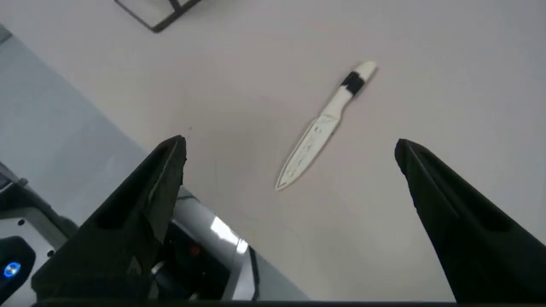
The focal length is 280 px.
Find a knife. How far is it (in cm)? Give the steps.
Position in the image: (321, 128)
Edge pixels: (315, 119), (333, 131)
Size in the image = sqrt((333 - 315)^2 + (131 - 119)^2) = 22 px
True size ≈ 2.6 cm
Depth = focal length * true size / size in the image = 280 * 2.6 / 22 = 33.1 cm
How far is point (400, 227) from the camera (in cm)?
29.0
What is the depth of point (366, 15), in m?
0.395
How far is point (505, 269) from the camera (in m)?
0.066
